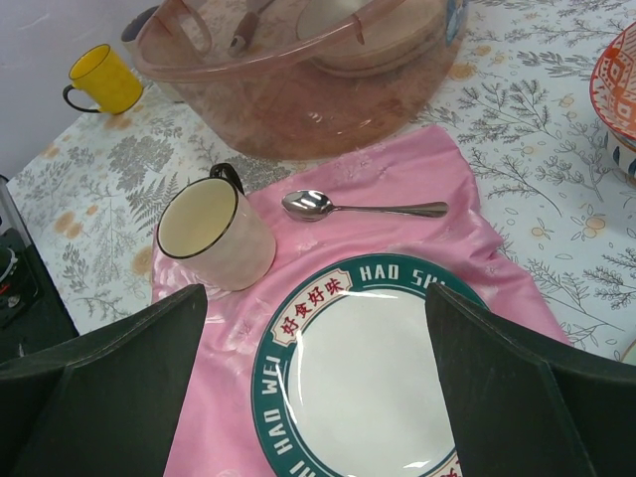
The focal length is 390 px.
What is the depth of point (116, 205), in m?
0.567
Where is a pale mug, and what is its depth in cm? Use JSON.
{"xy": [211, 229], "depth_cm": 37.2}
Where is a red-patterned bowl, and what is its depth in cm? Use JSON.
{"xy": [612, 83], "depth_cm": 27.3}
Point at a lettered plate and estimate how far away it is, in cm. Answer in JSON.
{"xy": [348, 399], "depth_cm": 30.4}
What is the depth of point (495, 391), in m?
0.090
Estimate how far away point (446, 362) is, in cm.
12.4
